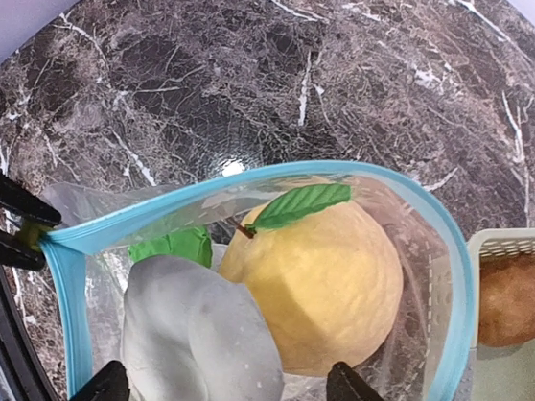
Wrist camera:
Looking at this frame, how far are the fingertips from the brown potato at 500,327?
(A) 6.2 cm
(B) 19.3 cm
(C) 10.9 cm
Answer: B
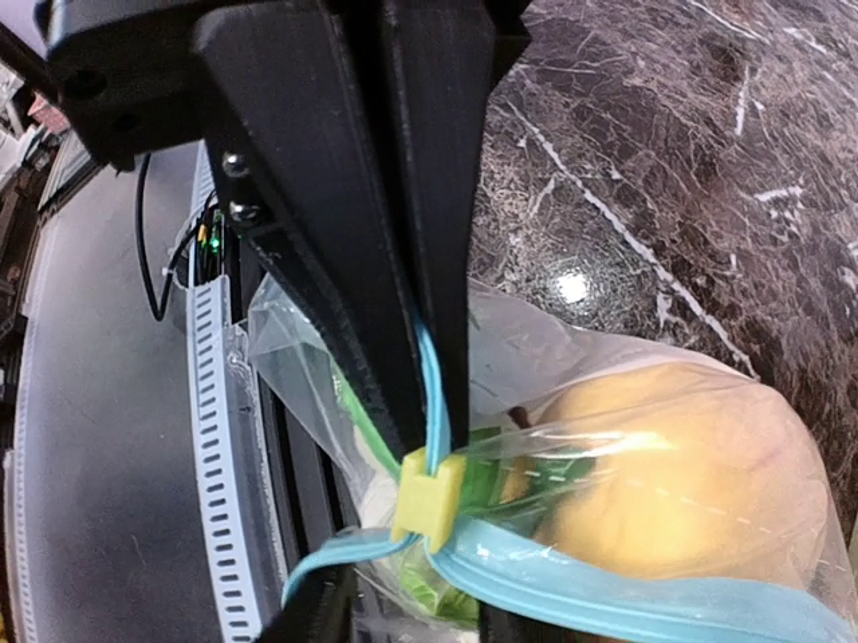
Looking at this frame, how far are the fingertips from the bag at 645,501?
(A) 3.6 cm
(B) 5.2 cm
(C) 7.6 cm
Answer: B
